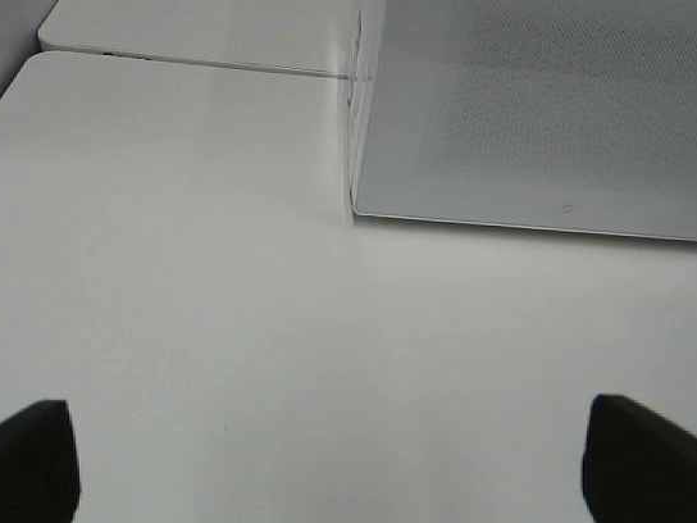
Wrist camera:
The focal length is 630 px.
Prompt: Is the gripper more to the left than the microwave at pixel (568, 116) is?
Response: Yes

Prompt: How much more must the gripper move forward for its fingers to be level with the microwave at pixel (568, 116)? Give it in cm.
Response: Roughly 32.6 cm

